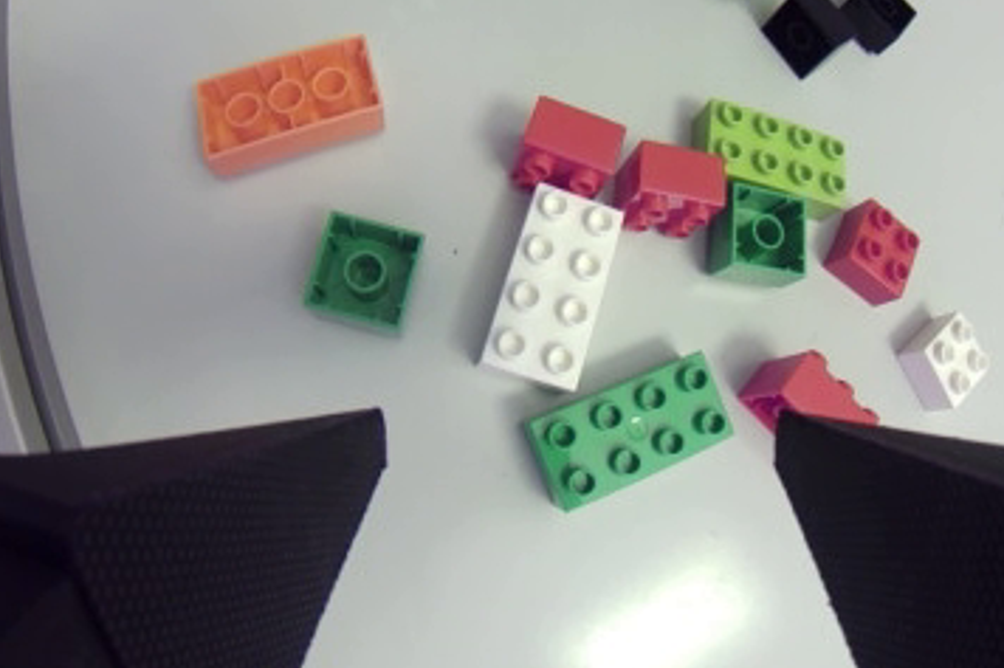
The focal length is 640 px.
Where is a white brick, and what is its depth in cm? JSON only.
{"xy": [551, 286], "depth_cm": 20.5}
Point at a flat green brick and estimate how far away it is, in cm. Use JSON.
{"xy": [630, 432], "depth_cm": 19.9}
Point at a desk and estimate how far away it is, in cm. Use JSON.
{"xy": [167, 266], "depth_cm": 19.0}
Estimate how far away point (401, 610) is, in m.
0.183
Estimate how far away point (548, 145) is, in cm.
20.3
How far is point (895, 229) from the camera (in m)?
0.248
